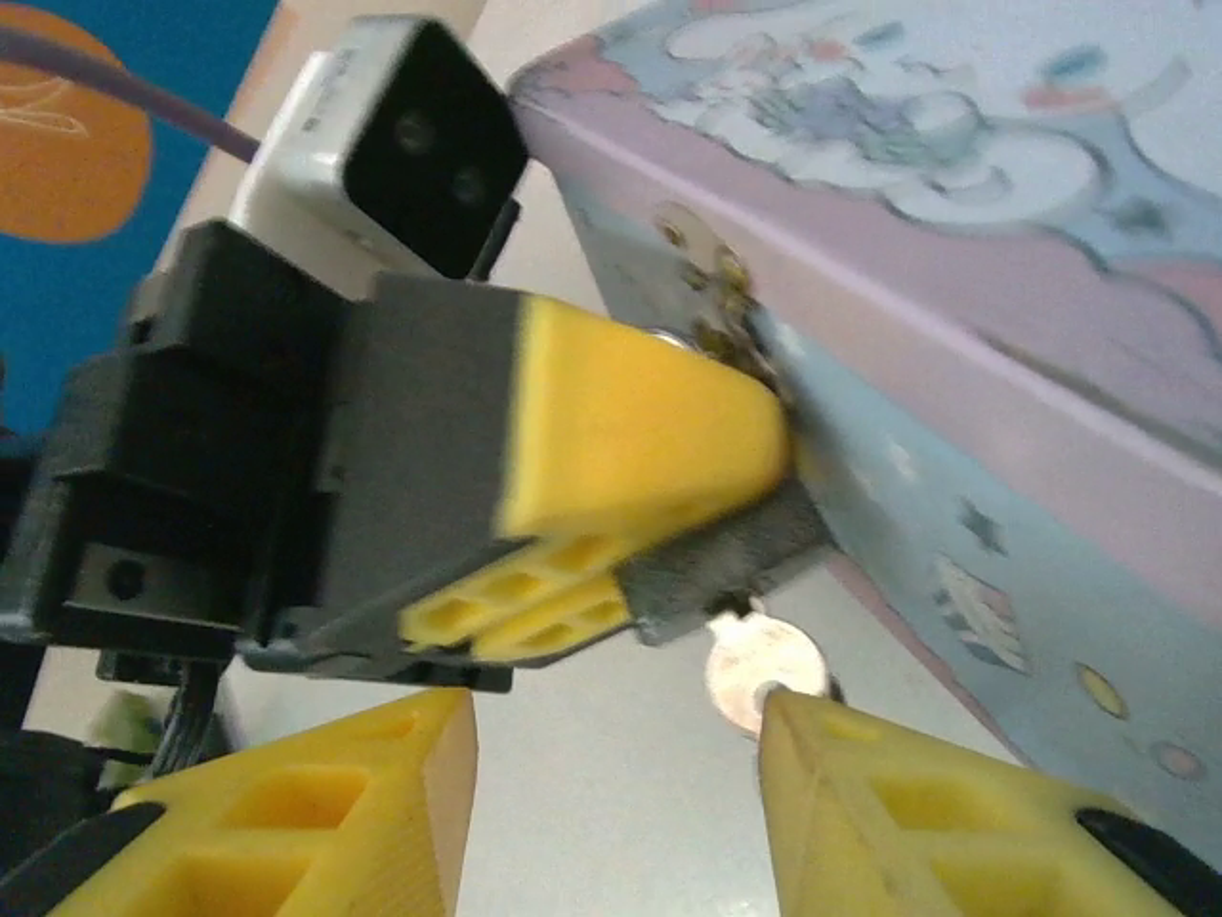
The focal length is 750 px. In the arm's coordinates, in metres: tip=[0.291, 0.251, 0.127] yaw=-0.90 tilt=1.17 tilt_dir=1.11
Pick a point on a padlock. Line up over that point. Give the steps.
Padlock: pixel (728, 566)
Where the gripper would land: (985, 795)
Offset right in the picture ≈ 0.009 m, ignoring height (the point only appears left of the landing spot because of the viewpoint)
Offset up in the picture ≈ 0.023 m
Picture right, in the arm's axes = (cos(yaw), sin(yaw)) = (cos(-0.90), sin(-0.90)) = (0.622, -0.783)
Picture up, in the arm's axes = (-sin(yaw), cos(yaw)) = (0.783, 0.622)
Move = offset right * picture right + offset up * picture up = 0.009 * (0.622, -0.783) + 0.023 * (0.783, 0.622) = (0.024, 0.007) m
Goal = tip + move = (0.291, 0.251) + (0.024, 0.007) = (0.315, 0.258) m
Length of the move = sqrt(0.024^2 + 0.007^2) = 0.025 m
Lined up before moving (within 0.02 m)? 0.025 >= 0.02, so no
